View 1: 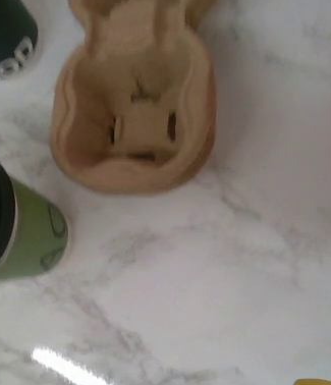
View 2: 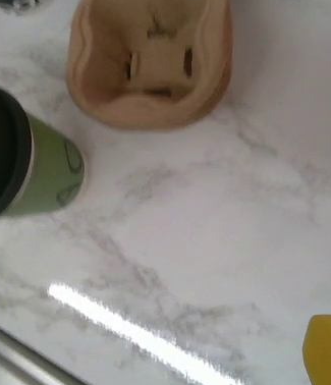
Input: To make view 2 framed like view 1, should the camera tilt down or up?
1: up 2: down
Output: 1
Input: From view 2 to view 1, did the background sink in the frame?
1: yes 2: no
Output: 1
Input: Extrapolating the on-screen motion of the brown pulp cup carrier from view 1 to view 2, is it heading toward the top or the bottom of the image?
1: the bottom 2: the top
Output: 2
